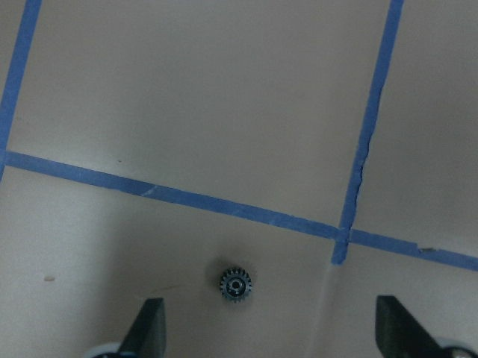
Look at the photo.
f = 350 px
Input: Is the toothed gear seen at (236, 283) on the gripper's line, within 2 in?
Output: Yes.
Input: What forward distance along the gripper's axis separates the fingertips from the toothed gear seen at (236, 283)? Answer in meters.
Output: In the gripper's forward direction, the gap from the tips to the toothed gear seen at (236, 283) measures 0.075 m.
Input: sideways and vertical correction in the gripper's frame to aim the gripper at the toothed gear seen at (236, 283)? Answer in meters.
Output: The in-plane displacement from the gripper axis to the toothed gear seen at (236, 283) amounts to 0.016 m left and 0.022 m down.
